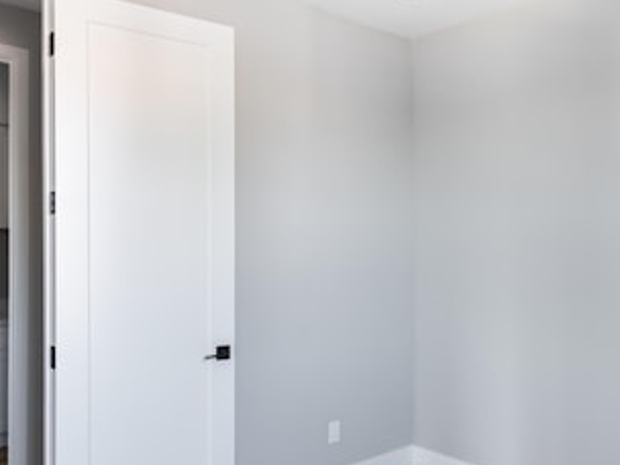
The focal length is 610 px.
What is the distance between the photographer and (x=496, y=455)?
10.9ft

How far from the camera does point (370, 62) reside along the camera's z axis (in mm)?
3732

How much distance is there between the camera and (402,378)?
3809 millimetres

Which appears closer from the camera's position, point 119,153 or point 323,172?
point 119,153

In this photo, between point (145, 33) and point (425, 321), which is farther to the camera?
point (425, 321)

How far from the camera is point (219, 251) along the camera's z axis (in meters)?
2.90

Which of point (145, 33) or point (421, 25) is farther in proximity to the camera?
point (421, 25)

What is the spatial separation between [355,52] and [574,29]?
1.23 metres

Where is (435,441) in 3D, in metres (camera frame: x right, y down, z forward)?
(0.80, 1.32, 3.70)

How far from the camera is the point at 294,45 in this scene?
340 cm

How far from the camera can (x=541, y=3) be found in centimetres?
320

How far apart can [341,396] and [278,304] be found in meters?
0.71

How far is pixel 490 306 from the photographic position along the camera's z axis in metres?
3.40

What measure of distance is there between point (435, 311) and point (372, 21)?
180cm

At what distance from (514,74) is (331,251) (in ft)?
4.67

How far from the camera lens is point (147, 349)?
8.85ft

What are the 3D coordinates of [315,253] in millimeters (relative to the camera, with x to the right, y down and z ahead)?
(42, 128, 3434)

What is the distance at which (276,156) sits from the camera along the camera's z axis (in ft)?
10.8

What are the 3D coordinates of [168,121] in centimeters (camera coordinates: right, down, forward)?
(-61, -49, 279)

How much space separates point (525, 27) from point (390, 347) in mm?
2018

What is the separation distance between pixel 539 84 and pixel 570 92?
196 millimetres
